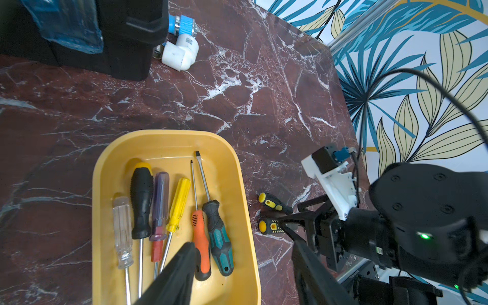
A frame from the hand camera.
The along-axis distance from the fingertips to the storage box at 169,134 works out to 133 millimeters.
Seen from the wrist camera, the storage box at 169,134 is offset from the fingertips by 91 millimeters to the left.
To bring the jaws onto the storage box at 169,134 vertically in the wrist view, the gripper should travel 12 millimeters up.
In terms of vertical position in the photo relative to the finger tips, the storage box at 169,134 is further up.
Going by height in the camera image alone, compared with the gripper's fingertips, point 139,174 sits higher.
